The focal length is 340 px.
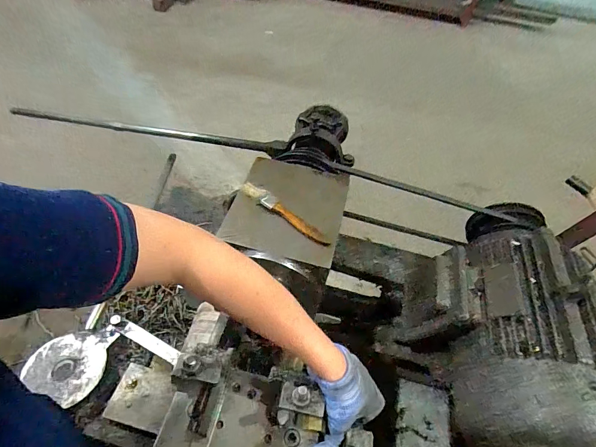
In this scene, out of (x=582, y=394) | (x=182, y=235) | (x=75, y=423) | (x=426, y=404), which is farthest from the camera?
(x=426, y=404)

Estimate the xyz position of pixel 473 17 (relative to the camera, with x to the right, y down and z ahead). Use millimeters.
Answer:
(617, -727, 1182)

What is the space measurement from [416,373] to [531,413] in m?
0.277

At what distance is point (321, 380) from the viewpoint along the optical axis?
36.6cm

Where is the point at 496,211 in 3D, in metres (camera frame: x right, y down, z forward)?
(0.350, -0.022, 0.593)

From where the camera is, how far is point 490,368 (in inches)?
16.56

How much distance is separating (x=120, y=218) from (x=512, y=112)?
1.657m

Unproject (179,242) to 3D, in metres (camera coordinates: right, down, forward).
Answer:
(-0.103, 0.016, 0.290)

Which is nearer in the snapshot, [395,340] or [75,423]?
[75,423]

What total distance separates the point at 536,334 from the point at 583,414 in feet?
0.292

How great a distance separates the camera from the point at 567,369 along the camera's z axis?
0.376 metres

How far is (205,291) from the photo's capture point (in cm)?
30.7

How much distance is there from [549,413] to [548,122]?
1527 millimetres

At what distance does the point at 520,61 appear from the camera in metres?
1.302

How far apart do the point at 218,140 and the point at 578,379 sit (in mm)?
671

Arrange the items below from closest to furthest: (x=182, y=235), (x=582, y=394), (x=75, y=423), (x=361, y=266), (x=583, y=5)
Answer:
(x=182, y=235) → (x=582, y=394) → (x=75, y=423) → (x=361, y=266) → (x=583, y=5)

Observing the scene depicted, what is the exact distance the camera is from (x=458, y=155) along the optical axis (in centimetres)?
170.0

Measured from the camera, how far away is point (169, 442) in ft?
1.248

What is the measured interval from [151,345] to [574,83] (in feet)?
5.524

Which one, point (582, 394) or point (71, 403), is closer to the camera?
point (582, 394)

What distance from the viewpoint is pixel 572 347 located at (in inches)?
15.45

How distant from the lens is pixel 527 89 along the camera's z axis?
4.676 ft
